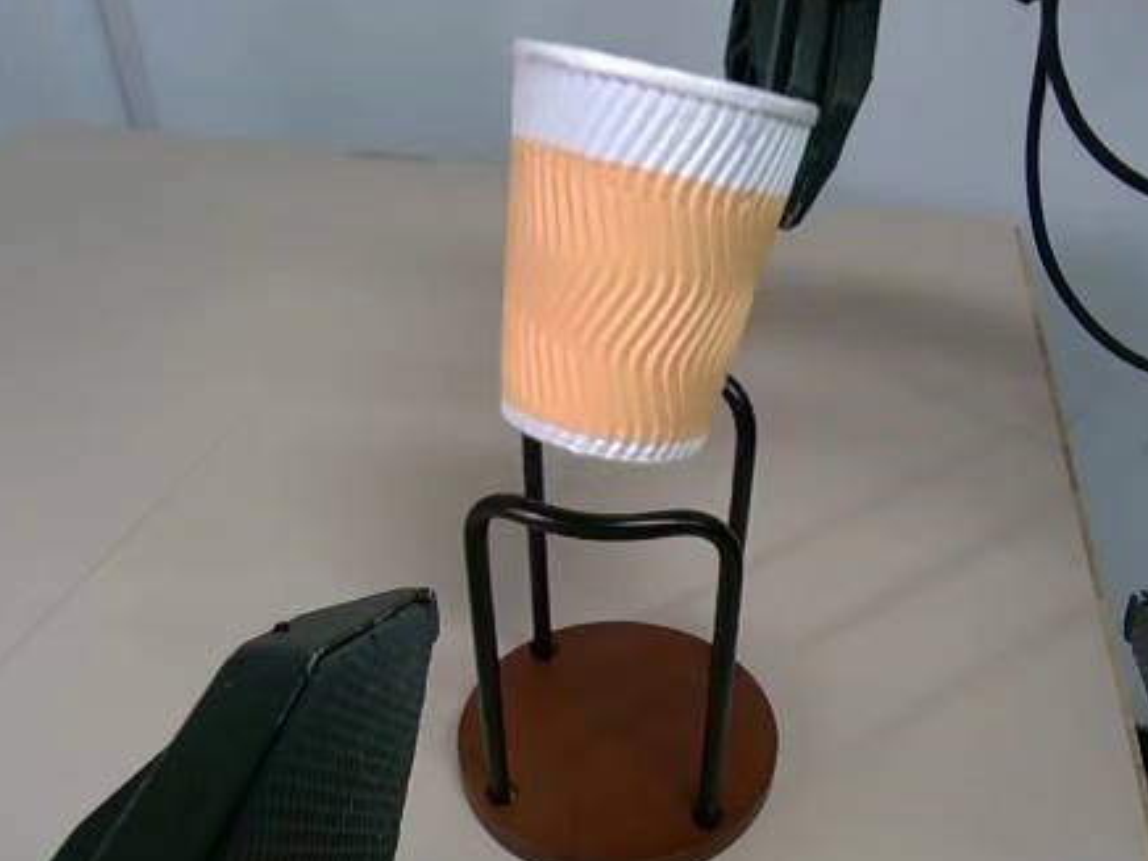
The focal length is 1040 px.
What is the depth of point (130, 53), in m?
0.876
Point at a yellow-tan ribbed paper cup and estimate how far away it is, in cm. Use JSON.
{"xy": [654, 172], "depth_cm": 22.5}
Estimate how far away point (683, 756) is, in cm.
32.9
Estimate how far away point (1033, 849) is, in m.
0.316
